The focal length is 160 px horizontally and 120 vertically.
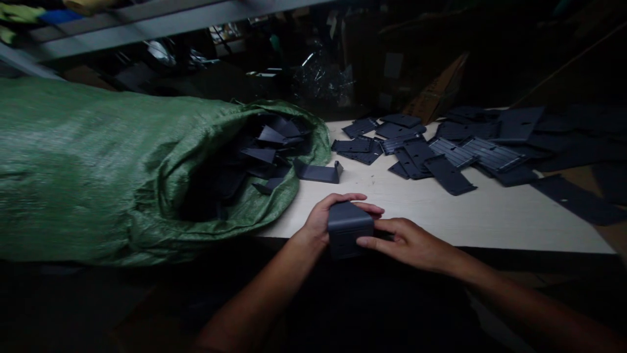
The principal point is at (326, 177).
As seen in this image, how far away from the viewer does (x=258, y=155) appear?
426 mm

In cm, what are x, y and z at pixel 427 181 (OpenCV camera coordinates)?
(28.4, 1.6, 43.5)

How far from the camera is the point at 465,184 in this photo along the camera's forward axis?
16.18 inches

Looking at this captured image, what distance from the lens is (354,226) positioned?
0.249m

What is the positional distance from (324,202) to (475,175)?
0.439 metres

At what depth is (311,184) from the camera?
493 millimetres

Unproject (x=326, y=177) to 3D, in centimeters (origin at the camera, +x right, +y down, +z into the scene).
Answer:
(0.1, 0.1, 49.2)

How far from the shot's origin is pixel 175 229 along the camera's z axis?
0.281 m

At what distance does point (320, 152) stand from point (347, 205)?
1.144ft

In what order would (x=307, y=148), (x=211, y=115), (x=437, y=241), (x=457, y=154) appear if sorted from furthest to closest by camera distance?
(x=307, y=148), (x=457, y=154), (x=211, y=115), (x=437, y=241)

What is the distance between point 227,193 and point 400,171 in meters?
0.511

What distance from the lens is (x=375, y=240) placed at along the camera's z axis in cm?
24.9

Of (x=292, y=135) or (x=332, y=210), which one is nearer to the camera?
(x=332, y=210)

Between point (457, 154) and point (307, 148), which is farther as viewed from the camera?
point (307, 148)

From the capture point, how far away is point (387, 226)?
0.817 ft

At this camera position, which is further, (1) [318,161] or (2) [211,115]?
(1) [318,161]

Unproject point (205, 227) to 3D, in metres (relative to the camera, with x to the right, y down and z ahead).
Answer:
(-0.240, 0.133, 0.310)

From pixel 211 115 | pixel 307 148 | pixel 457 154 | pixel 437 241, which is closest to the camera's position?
pixel 437 241

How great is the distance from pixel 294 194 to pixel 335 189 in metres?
0.124

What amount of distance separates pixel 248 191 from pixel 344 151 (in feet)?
1.211

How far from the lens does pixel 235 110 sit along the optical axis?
1.407 feet

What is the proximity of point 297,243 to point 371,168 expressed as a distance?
35.3cm

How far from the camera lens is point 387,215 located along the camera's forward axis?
0.389m
